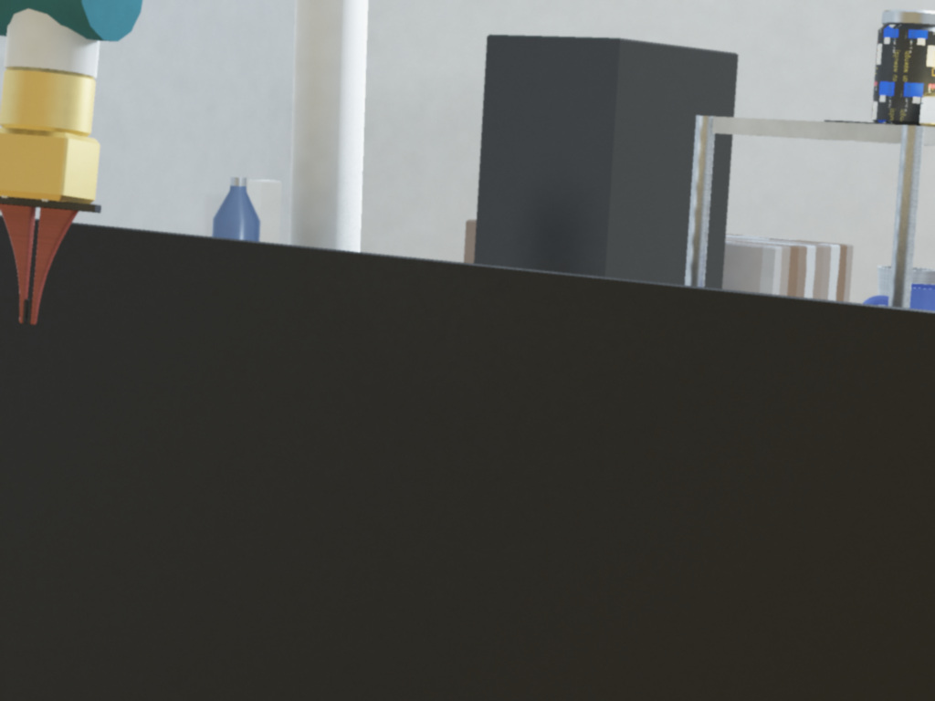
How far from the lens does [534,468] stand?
1.696 metres

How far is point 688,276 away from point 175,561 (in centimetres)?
62.2

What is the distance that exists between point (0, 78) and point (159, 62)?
63.7cm

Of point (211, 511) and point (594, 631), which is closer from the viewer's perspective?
point (594, 631)

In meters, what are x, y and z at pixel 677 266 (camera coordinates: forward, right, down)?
(4.323, 0.426, -0.170)

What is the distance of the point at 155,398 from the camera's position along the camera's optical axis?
193.2cm

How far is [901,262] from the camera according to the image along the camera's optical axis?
78.13 inches

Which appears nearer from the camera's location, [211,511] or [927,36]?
[211,511]

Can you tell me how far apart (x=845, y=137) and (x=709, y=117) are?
0.179 m

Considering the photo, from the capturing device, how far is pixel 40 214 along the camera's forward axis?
1.603m

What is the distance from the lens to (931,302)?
2094 millimetres

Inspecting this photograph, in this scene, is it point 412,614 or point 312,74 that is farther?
point 312,74

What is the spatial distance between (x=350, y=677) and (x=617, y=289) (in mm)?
429

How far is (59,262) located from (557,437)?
0.571m

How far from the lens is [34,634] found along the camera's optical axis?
2.041 m

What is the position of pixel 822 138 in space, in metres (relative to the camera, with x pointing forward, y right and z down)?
(2.066, 0.345, -0.206)

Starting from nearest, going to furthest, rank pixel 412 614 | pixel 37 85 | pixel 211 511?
pixel 37 85 < pixel 412 614 < pixel 211 511

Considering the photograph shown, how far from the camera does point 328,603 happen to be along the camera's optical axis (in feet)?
5.994

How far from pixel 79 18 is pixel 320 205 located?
1.607 ft

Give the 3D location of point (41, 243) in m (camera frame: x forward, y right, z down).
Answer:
(1.603, -0.321, -0.081)

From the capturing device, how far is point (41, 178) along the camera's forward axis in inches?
62.13

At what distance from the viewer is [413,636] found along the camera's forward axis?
177.6 cm

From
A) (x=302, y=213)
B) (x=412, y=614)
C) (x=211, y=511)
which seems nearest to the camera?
(x=412, y=614)
